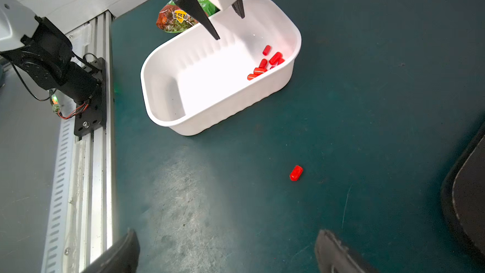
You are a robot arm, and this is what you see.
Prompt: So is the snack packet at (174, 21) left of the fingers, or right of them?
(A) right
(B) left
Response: (B)

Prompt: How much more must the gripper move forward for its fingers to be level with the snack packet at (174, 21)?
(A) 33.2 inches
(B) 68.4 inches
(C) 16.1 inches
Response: (C)

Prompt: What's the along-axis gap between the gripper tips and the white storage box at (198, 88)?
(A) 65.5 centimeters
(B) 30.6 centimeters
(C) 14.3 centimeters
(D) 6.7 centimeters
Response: (B)

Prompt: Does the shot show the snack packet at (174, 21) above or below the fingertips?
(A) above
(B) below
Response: (A)

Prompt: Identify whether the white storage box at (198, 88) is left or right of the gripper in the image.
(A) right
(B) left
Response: (B)

